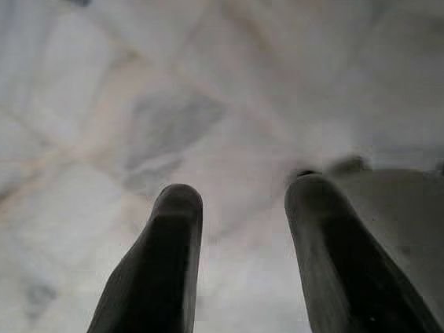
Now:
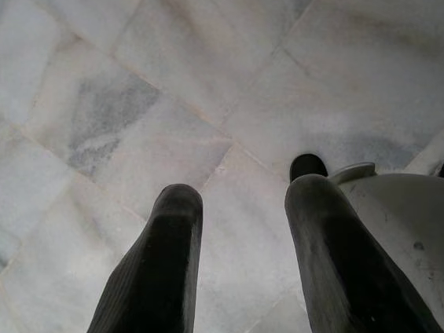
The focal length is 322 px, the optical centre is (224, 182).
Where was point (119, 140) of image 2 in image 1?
[180, 159]
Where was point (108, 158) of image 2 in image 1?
[168, 179]
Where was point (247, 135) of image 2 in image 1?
[322, 149]
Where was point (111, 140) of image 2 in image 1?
[172, 159]
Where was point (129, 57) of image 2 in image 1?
[189, 72]
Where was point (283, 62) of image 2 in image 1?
[357, 72]
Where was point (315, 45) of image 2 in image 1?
[391, 53]
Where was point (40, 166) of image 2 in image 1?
[93, 190]
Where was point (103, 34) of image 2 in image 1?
[160, 49]
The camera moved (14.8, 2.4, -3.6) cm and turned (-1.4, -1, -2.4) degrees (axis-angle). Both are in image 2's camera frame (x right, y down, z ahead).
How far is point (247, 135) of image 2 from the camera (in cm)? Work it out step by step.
Match in image 1: (322, 149)
Lens distortion: small
With the camera's turn undone = (322, 149) rotated by (1.4, 1, 2.4) degrees = (330, 145)
Disparity in x = 330 − 247 = 83 px
Pixels from centre = 330 − 224 = 106 px
Depth = (focal length × move right − pixels from centre × move ahead) ÷ disparity = (322 × 14.8 − 106 × (-3.6)) ÷ 83 = (4765.6 − (-381.6)) ÷ 83 = 5147.2 ÷ 83 = 62.0 cm
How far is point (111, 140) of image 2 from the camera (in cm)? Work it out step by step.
Match in image 1: (172, 159)
Lens distortion: small
With the camera's turn undone = (172, 159) rotated by (1.4, 1, 2.4) degrees = (179, 149)
Disparity in x = 179 − 111 = 68 px
Pixels from centre = 179 − 224 = -45 px
Depth = (focal length × move right − pixels from centre × move ahead) ÷ disparity = (322 × 14.8 − (-45) × (-3.6)) ÷ 68 = (4765.6 − 162) ÷ 68 = 4603.6 ÷ 68 = 67.7 cm
